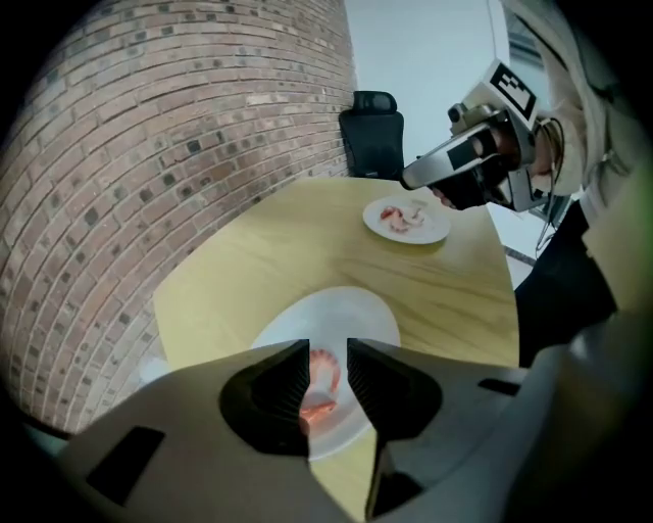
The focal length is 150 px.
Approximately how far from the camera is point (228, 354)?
0.472 feet

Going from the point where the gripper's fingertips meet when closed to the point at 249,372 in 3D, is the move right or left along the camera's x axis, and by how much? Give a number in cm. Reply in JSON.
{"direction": "left", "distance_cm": 4.3}

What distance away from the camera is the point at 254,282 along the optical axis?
0.707 feet

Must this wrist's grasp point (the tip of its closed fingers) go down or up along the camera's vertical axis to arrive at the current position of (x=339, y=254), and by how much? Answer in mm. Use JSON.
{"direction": "up", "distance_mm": 66}

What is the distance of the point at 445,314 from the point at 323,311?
5.22 inches

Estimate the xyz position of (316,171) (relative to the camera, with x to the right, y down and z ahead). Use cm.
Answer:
(-8.1, -57.0, 86.2)

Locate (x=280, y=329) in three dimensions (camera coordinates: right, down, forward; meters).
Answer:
(-0.052, 0.069, 0.148)

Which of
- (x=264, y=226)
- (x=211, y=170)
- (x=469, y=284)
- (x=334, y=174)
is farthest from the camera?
(x=334, y=174)

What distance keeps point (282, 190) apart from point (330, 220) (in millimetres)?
299

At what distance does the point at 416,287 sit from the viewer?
167 mm

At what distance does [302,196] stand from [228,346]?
0.39 meters

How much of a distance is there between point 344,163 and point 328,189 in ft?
2.86

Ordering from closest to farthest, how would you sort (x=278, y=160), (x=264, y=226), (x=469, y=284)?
(x=469, y=284)
(x=264, y=226)
(x=278, y=160)

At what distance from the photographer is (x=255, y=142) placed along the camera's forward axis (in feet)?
1.64

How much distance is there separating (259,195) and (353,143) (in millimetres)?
776

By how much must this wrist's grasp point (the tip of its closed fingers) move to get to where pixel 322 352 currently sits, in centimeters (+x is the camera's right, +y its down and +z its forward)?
(-1.5, 3.3, 2.4)

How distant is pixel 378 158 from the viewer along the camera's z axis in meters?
0.99

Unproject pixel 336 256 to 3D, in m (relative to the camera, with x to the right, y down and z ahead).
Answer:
(0.009, -0.009, 0.224)

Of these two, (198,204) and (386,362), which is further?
(198,204)

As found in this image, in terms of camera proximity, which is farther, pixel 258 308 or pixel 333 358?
pixel 258 308

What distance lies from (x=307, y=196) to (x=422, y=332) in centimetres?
40.1

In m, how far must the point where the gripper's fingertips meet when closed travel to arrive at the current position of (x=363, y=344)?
0.02

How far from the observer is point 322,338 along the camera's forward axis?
14.6 cm

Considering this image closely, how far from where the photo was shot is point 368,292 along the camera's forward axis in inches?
6.14

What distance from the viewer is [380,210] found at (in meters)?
0.28

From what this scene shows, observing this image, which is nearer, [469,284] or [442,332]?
[442,332]

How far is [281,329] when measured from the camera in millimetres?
148
